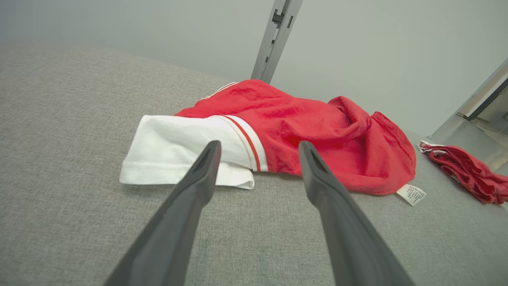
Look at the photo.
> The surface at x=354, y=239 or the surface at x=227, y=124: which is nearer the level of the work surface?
the surface at x=227, y=124
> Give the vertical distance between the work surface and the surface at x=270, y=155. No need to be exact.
about 3 centimeters
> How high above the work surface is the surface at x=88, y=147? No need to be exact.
about 0 centimeters
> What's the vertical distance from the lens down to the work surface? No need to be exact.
about 17 centimeters
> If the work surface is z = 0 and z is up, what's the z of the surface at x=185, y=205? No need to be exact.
about 10 centimeters
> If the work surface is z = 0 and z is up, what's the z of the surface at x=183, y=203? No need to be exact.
about 10 centimeters
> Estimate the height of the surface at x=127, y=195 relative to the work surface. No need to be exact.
about 0 centimeters
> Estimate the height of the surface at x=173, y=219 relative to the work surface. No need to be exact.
about 10 centimeters
